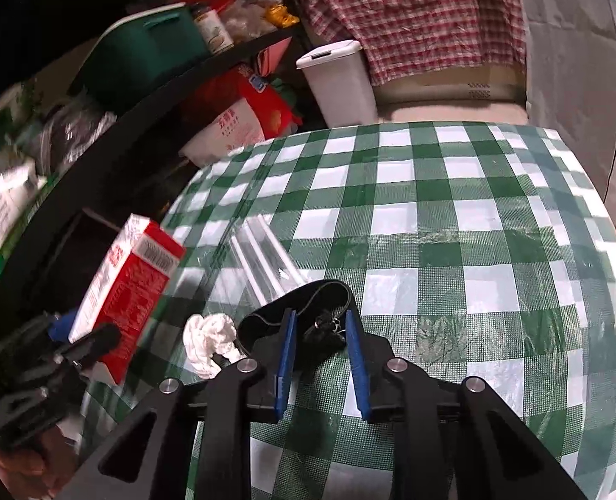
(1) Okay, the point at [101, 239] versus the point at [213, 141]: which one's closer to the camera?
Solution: The point at [101, 239]
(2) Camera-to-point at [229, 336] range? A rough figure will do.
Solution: 148 mm
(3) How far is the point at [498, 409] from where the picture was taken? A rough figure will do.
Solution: 48 mm
